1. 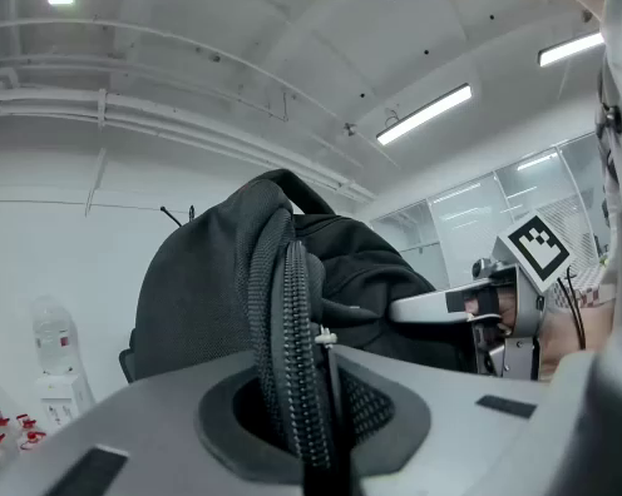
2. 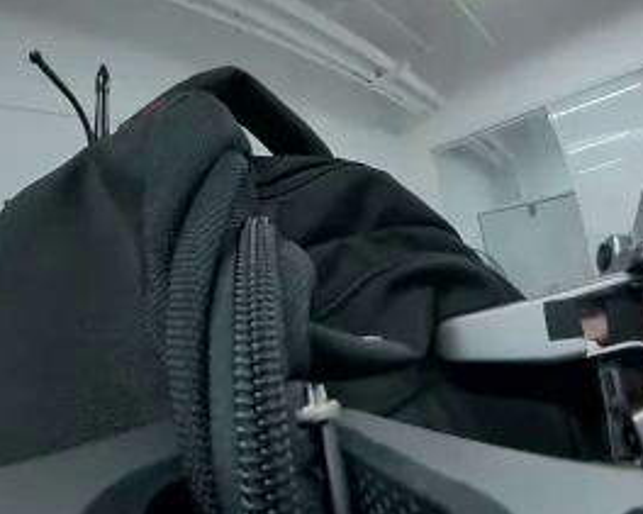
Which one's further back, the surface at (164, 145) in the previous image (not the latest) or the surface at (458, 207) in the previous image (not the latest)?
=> The surface at (458, 207) in the previous image (not the latest).
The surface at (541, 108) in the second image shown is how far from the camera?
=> 2.72 m.
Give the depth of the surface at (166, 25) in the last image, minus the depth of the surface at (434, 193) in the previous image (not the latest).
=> -0.89 m.
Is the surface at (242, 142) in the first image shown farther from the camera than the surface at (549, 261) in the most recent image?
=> No.
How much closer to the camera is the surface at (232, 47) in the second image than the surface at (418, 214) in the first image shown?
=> 0.92 m.
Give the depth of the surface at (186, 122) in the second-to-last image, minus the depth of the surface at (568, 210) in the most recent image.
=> -1.63 m.
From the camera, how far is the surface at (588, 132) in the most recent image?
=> 2.53 m.
